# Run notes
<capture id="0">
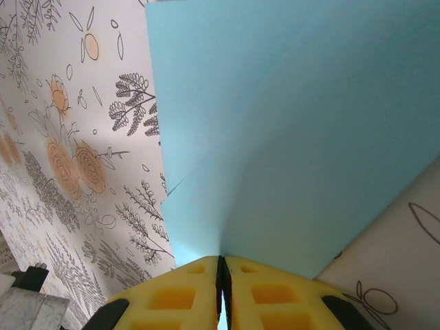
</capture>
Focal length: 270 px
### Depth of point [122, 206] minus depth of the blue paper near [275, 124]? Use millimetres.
Roughly 68 millimeters.

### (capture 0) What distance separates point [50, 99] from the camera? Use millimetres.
140 millimeters.

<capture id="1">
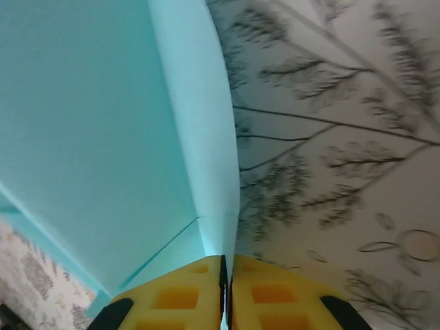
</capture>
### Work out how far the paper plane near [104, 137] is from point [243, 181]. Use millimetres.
The distance is about 47 millimeters.

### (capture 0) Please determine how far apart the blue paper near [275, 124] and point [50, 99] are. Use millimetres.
Around 131 millimeters.

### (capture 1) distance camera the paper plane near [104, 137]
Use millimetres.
The camera is 82 millimeters from the paper plane near [104, 137].

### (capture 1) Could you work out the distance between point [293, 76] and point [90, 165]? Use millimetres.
About 65 millimeters.

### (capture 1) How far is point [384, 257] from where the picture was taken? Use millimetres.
73 millimeters.

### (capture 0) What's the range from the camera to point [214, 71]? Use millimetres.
I'd say 68 millimeters.

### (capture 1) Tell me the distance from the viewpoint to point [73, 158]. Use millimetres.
It's 78 millimeters away.

